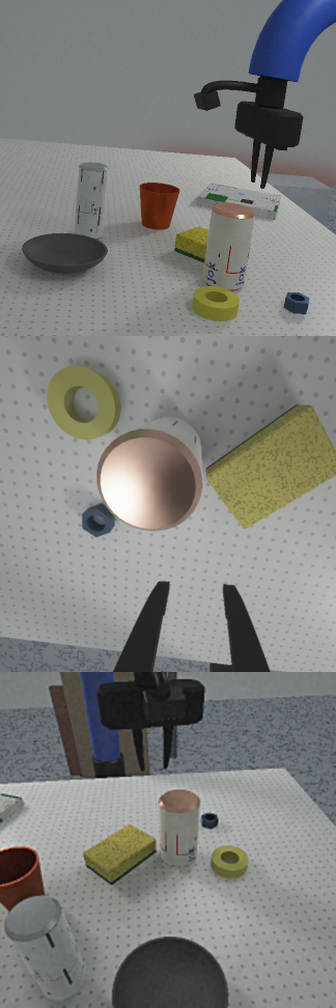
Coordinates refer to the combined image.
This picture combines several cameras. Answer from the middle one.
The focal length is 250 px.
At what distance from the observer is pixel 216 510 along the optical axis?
28.5 cm

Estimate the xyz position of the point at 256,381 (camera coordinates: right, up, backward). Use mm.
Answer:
(84, 116, -230)

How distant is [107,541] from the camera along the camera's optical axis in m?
0.319

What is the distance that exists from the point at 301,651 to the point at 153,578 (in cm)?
25.2

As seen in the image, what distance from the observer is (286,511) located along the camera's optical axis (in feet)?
0.903

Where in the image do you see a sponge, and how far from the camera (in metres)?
[275, 466], 0.226 metres

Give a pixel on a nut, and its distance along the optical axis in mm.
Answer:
[95,526], 303 mm

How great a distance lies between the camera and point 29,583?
0.361m

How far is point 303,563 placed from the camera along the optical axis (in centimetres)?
29.8

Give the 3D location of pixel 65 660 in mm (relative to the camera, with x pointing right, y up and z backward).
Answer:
(-722, -1122, -1850)

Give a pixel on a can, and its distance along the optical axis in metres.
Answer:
(152, 475), 0.150 metres

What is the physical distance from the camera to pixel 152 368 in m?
0.238

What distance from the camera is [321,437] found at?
211mm

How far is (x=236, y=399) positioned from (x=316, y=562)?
219 millimetres

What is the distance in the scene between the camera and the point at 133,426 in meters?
0.261
